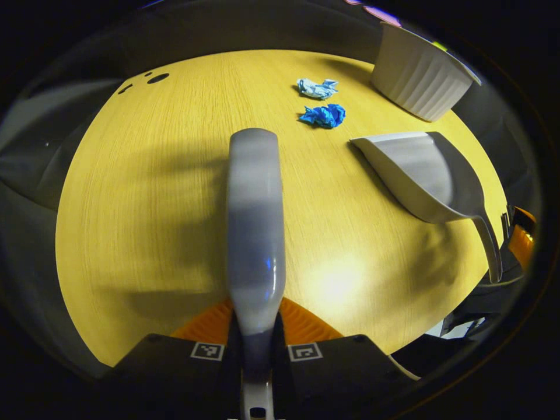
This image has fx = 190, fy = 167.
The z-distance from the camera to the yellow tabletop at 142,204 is 14.7 cm.
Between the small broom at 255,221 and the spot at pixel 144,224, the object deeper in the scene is the spot at pixel 144,224.
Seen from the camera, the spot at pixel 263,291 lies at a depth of 9.0 cm.
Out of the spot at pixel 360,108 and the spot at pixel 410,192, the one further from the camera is the spot at pixel 360,108.
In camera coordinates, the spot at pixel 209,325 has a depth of 8.2 cm.
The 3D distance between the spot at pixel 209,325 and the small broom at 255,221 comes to 7.6 cm.
